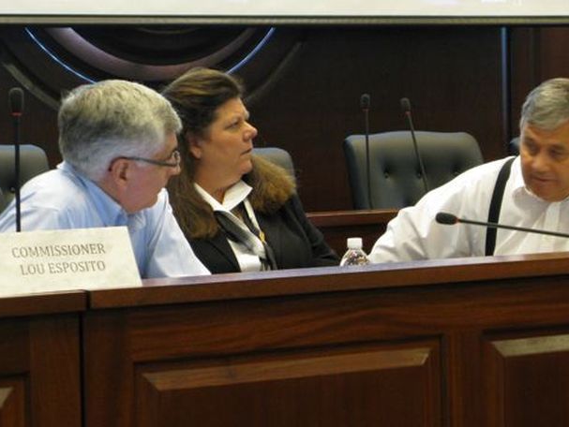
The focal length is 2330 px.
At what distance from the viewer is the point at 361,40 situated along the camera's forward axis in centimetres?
1011

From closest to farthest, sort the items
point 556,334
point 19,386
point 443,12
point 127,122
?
point 19,386 < point 556,334 < point 127,122 < point 443,12

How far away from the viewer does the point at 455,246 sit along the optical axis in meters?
5.71

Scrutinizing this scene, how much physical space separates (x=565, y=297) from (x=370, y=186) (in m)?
3.97

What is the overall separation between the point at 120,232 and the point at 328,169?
21.6 feet

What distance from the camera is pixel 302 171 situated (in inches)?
393

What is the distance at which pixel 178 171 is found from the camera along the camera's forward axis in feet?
15.6

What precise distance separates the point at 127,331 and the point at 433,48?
7170mm

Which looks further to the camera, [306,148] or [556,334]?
[306,148]

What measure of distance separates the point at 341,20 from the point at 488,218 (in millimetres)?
3591

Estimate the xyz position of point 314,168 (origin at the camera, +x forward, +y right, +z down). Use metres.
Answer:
(10.07, 0.13, -0.20)

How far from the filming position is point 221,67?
31.6 ft

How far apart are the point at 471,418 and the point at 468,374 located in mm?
70

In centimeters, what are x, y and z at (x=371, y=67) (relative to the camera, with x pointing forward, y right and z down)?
(1016, 38, -64)

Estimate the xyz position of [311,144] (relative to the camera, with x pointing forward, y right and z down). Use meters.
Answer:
(10.03, 0.12, -0.30)

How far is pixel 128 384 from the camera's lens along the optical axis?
10.9 ft

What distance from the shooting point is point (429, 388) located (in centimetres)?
368

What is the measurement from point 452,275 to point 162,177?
1.13m

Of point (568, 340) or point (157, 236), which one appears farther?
point (157, 236)

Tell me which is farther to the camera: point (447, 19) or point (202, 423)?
point (447, 19)

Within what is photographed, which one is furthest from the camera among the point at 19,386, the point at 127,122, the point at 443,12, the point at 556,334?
the point at 443,12

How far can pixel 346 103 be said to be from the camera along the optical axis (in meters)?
10.1

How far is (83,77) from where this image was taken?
9.21m
